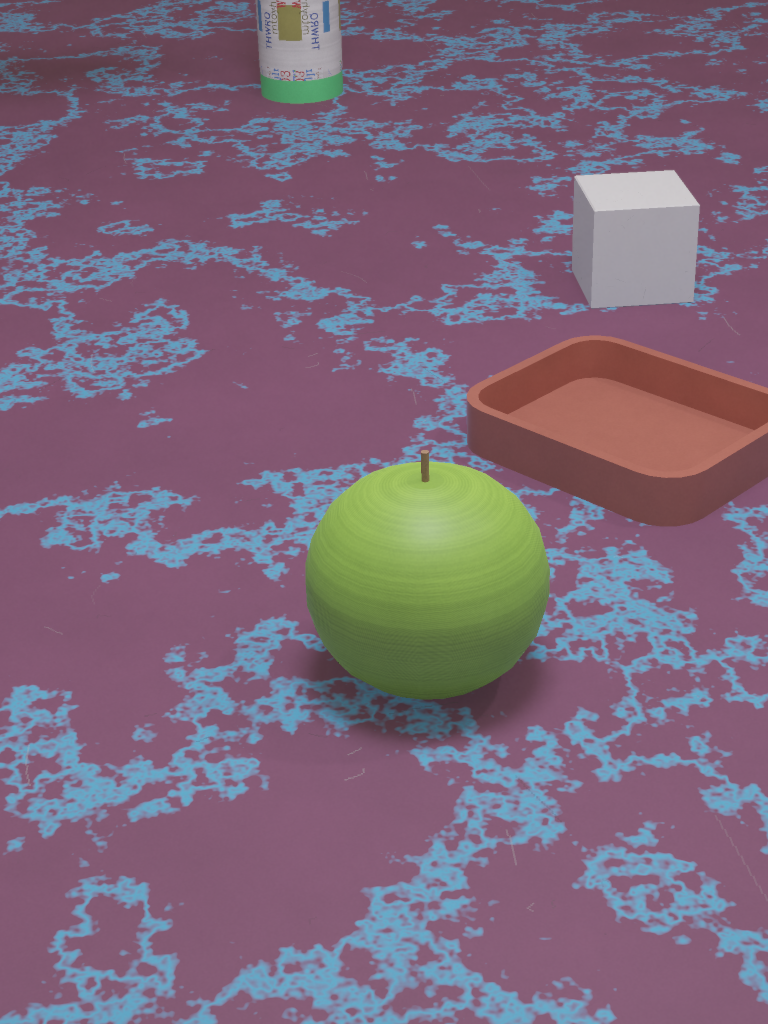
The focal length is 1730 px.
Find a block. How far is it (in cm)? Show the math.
Position in the image: (634, 239)
Endpoints: (632, 173), (639, 305)
Size in pixels = √((639 − 632)² + (305 − 173)²) = 132 px
True size ≈ 6.7 cm
Distance = focal length × true size / size in pixels = 1730 × 6.7 / 132 = 87.8 cm
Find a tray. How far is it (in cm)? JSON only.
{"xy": [625, 423], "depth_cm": 72.5}
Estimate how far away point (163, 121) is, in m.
1.124
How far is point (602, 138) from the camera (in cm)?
106.8
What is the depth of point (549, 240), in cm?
92.0
